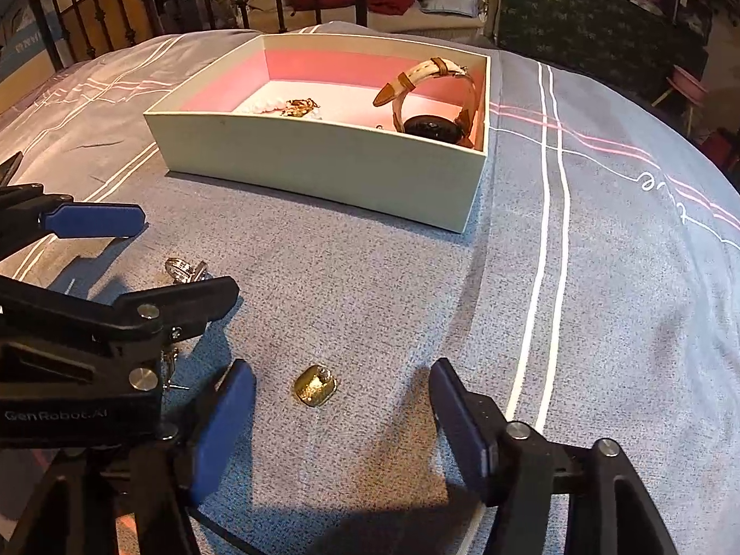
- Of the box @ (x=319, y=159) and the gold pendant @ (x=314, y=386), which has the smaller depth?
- the gold pendant
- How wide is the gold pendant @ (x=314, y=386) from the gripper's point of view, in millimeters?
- approx. 15 mm
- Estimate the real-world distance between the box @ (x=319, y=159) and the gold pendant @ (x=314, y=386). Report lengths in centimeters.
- approx. 10.4 cm
